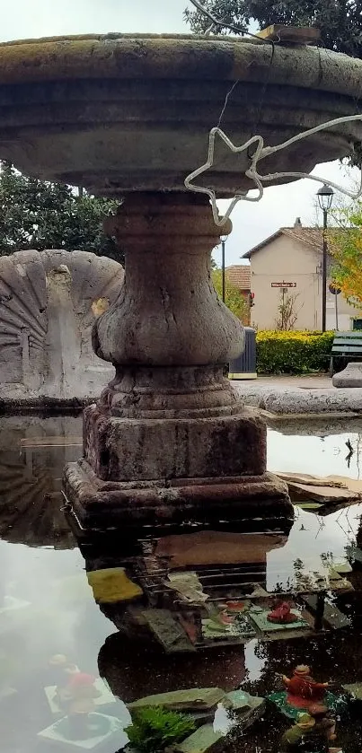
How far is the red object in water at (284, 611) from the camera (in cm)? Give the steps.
Opposite edges: (267, 616), (297, 616)
Real span: about 9.2 cm
Span in the image = 297 - 267 = 30 px
Focal length: about 860 px
Distance from the camera = focal length * real span / span in the image = 860 * 9.2 / 30 = 263.7 cm
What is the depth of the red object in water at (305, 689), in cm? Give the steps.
Opposite edges: (284, 685), (328, 685)
Real span: about 10.8 cm
Span in the image = 328 - 284 = 44 px
Distance from the camera = focal length * real span / span in the image = 860 * 10.8 / 44 = 211.1 cm
